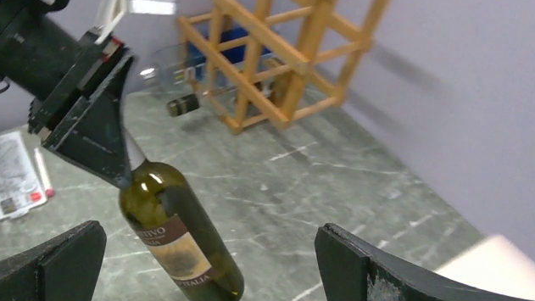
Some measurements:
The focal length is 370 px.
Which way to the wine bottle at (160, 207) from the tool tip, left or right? Left for the wine bottle at (160, 207).
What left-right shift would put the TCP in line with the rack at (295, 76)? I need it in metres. Estimate: 0.10 metres to the right.
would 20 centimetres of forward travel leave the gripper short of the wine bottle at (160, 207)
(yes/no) no
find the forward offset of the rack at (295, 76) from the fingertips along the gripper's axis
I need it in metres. Around 0.34 metres to go.
